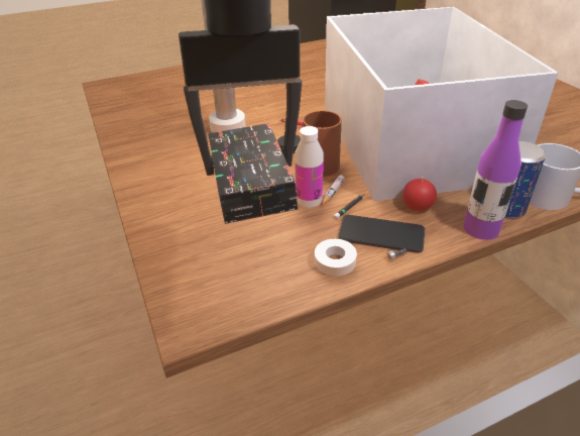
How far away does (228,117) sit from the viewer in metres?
1.10

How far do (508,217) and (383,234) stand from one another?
231mm

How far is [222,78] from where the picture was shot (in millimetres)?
538

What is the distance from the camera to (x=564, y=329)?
4.899 ft

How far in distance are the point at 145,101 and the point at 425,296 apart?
1.05m

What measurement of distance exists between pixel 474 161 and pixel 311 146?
0.31 meters

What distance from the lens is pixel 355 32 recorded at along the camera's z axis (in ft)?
3.64

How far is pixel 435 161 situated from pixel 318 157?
216 millimetres

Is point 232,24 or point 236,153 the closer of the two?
point 232,24

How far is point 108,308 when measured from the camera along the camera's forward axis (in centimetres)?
160.8

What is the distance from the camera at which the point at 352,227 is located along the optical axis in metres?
0.84

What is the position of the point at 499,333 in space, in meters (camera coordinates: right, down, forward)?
(0.641, 0.353, 1.488)

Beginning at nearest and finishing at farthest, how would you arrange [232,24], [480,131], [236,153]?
[232,24], [236,153], [480,131]

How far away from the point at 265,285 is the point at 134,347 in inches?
35.47

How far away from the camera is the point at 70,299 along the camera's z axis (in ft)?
5.39

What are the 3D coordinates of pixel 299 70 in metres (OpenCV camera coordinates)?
(0.010, -0.168, 0.552)

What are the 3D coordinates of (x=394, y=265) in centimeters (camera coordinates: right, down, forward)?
(16.7, 7.6, 77.4)

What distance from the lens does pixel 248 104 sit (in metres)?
1.24

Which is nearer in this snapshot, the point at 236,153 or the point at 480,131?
the point at 236,153

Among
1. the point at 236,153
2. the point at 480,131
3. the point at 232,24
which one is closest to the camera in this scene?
the point at 232,24

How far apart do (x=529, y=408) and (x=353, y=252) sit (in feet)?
1.24

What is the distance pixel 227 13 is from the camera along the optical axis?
0.48m
